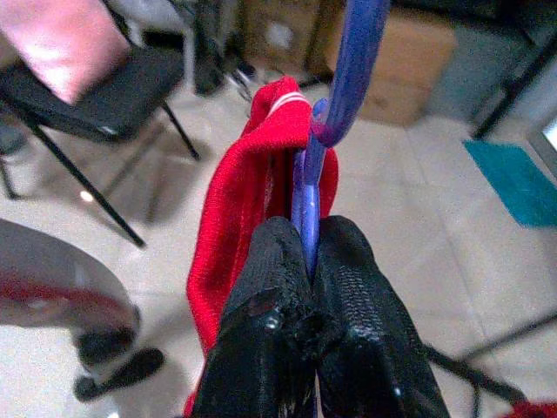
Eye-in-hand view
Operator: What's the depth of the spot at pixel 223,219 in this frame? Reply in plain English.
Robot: The camera sees the spot at pixel 223,219 at a depth of 117 mm.
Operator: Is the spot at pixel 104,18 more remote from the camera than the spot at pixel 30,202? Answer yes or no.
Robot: No
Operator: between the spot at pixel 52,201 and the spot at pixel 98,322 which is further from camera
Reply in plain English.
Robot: Comparing the spot at pixel 98,322 and the spot at pixel 52,201, the more distant object is the spot at pixel 52,201.
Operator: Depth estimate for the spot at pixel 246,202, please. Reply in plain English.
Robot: The range from the camera to the spot at pixel 246,202 is 118 mm.
